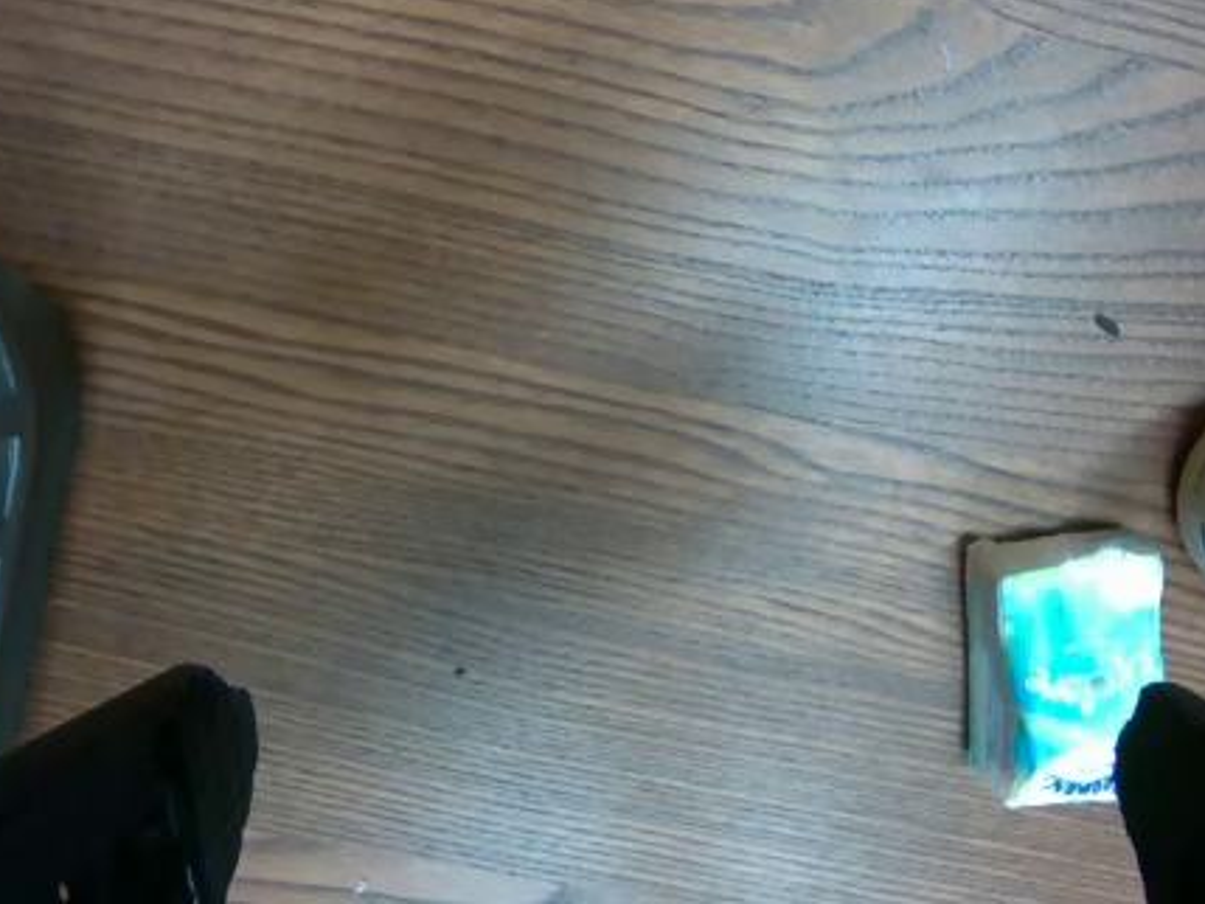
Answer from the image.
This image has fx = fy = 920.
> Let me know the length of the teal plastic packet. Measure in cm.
7
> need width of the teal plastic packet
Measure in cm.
5
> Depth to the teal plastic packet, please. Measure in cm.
25
